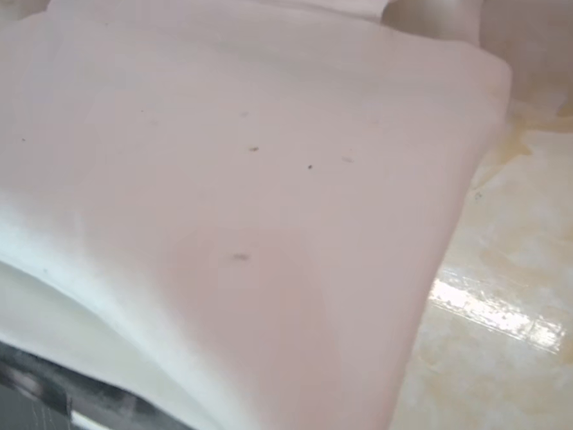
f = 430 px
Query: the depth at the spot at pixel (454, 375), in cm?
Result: 23.2
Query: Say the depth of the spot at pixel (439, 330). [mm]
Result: 231
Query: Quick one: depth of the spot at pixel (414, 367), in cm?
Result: 24.3
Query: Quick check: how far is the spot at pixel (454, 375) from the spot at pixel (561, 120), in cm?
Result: 13.2
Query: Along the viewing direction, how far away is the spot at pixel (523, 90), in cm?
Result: 19.0
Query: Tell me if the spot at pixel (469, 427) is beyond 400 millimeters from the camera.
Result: No.
